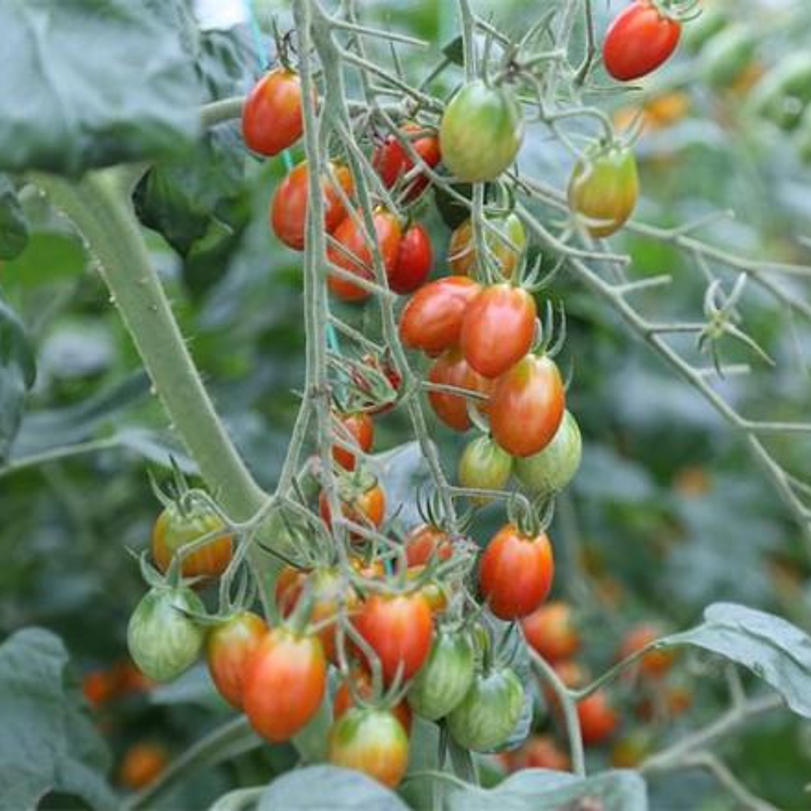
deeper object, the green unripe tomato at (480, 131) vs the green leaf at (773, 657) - the green leaf
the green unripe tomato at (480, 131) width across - 2.6 cm
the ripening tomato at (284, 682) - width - 2.6 cm
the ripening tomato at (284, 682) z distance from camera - 72.3 cm
